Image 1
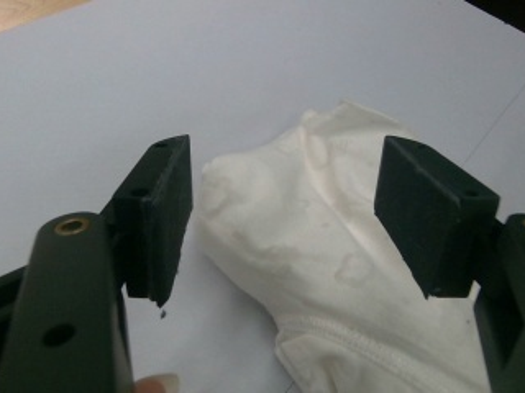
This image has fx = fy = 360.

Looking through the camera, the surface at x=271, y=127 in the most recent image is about 9.3 in away.
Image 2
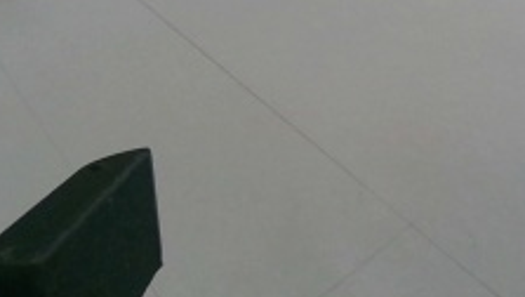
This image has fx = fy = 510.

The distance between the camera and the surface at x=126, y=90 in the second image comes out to 11.0 in.
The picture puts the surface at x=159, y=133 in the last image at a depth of 10.0 in.
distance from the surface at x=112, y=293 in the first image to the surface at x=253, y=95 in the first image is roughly 8.3 in
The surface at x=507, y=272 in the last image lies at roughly 7.0 in from the camera.
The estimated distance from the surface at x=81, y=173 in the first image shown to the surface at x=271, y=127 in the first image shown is 4.7 in.
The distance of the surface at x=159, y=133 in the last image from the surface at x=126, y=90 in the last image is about 1.6 in.
